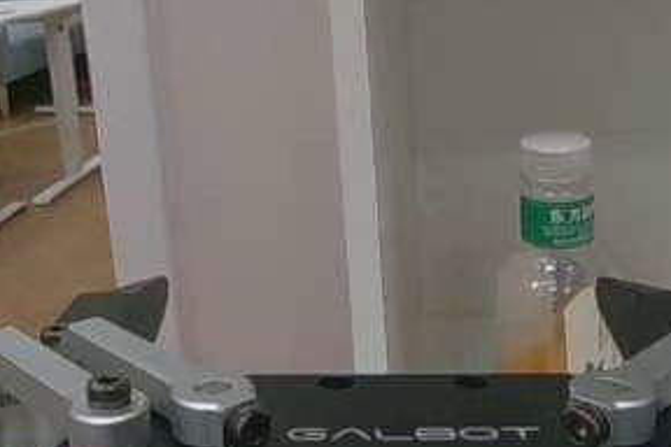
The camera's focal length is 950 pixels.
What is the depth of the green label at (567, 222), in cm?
50.9
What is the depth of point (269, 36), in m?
0.74
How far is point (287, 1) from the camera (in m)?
0.74
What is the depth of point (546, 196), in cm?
50.4
